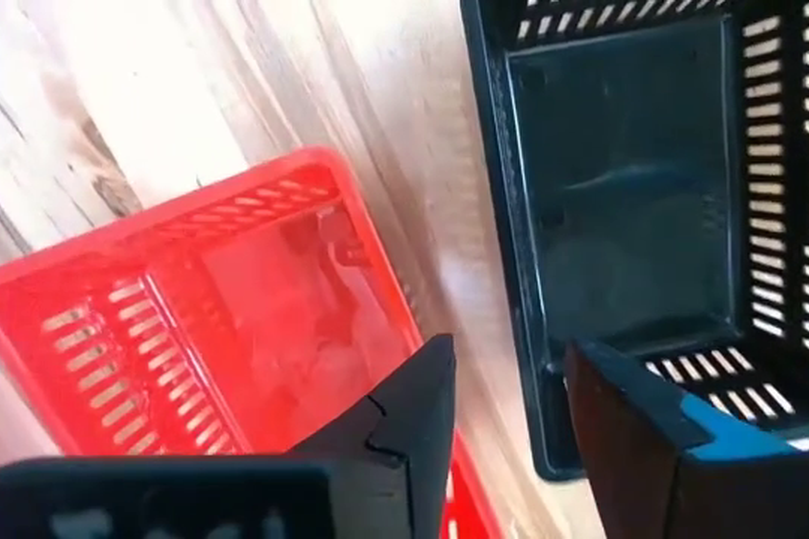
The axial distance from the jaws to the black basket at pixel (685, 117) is 9.9 cm.
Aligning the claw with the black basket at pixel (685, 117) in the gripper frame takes 7.4 cm right and 4.6 cm up.
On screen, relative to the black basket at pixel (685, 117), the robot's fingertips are lower.
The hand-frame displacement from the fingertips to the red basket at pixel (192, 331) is 12.2 cm left, 3.6 cm down and 7.9 cm forward.
